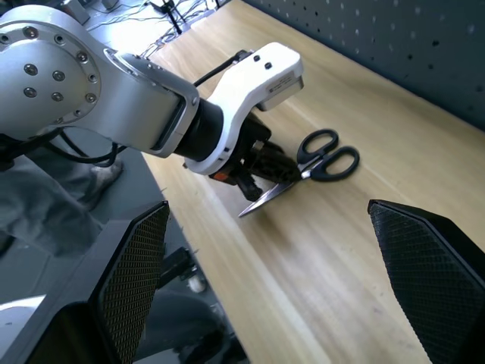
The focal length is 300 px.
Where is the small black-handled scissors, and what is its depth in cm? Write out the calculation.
Pixel: (314, 163)
Opposite edges: (297, 155), (358, 155)
Size in the image = 358 - 297 = 61 px
Physical size ≈ 6.1 cm
Distance from the camera = focal length · physical size / size in the image = 300 · 6.1 / 61 = 30.0 cm
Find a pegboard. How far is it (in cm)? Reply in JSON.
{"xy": [425, 45], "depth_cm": 26.8}
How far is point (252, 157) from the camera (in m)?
0.253
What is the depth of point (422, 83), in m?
0.300
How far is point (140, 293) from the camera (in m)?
0.077
